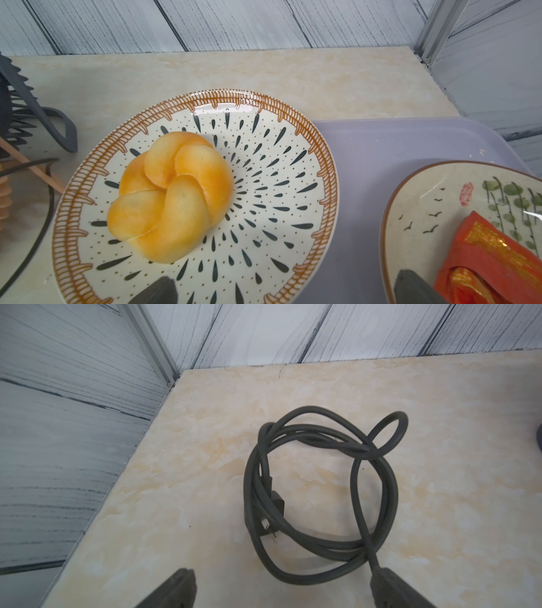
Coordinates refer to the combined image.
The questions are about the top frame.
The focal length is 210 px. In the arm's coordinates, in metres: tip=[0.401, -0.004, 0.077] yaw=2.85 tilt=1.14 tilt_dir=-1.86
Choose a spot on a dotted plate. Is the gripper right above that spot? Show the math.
Dotted plate: at (270, 207)
Spot straight below the gripper: (276, 293)
Gap right in the picture ≈ -0.006 m
Gap up in the picture ≈ 0.060 m
Picture right, in the arm's axes = (cos(yaw), sin(yaw)) = (cos(2.85), sin(2.85)) = (-0.958, 0.287)
Picture up, in the arm's axes = (-sin(yaw), cos(yaw)) = (-0.287, -0.958)
Move = gap right × picture right + gap up × picture up = -0.006 × (-0.958, 0.287) + 0.060 × (-0.287, -0.958) = (-0.011, -0.059) m
New position = tip + move = (0.401, -0.004) + (-0.011, -0.059) = (0.390, -0.063) m
Distance to move = √((-0.011)² + (-0.059)²) = 0.060 m
Lined up (within 0.02 m)? 0.060 ≥ 0.02, so no
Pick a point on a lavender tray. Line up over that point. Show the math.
Lavender tray: at (360, 155)
Spot straight below the gripper: (276, 293)
Gap right in the picture ≈ 0.086 m
Gap up in the picture ≈ 0.120 m
Picture right, in the arm's axes = (cos(yaw), sin(yaw)) = (cos(2.85), sin(2.85)) = (-0.958, 0.287)
Picture up, in the arm's axes = (-sin(yaw), cos(yaw)) = (-0.287, -0.958)
Move = gap right × picture right + gap up × picture up = 0.086 × (-0.958, 0.287) + 0.120 × (-0.287, -0.958) = (-0.117, -0.090) m
New position = tip + move = (0.401, -0.004) + (-0.117, -0.090) = (0.284, -0.094) m
Distance to move = √((-0.117)² + (-0.090)²) = 0.148 m
Lined up to begin with (within 0.02 m)? 0.148 ≥ 0.02, so no
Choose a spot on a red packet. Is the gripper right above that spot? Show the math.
Red packet: at (496, 268)
Spot straight below the gripper: (276, 293)
Gap right in the picture ≈ 0.138 m
Gap up in the picture ≈ 0.014 m
Picture right, in the arm's axes = (cos(yaw), sin(yaw)) = (cos(2.85), sin(2.85)) = (-0.958, 0.287)
Picture up, in the arm's axes = (-sin(yaw), cos(yaw)) = (-0.287, -0.958)
Move = gap right × picture right + gap up × picture up = 0.138 × (-0.958, 0.287) + 0.014 × (-0.287, -0.958) = (-0.136, 0.026) m
New position = tip + move = (0.401, -0.004) + (-0.136, 0.026) = (0.265, 0.022) m
Distance to move = √((-0.136)² + 0.026²) = 0.138 m
Lined up (within 0.02 m)? 0.138 ≥ 0.02, so no
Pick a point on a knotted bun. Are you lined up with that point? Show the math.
Knotted bun: at (169, 197)
Spot straight below the gripper: (276, 293)
Gap right in the picture ≈ -0.073 m
Gap up in the picture ≈ 0.050 m
Picture right, in the arm's axes = (cos(yaw), sin(yaw)) = (cos(2.85), sin(2.85)) = (-0.958, 0.287)
Picture up, in the arm's axes = (-sin(yaw), cos(yaw)) = (-0.287, -0.958)
Move = gap right × picture right + gap up × picture up = -0.073 × (-0.958, 0.287) + 0.050 × (-0.287, -0.958) = (0.056, -0.069) m
New position = tip + move = (0.401, -0.004) + (0.056, -0.069) = (0.457, -0.073) m
Distance to move = √(0.056² + (-0.069)²) = 0.089 m
Lined up (within 0.02 m)? 0.089 ≥ 0.02, so no
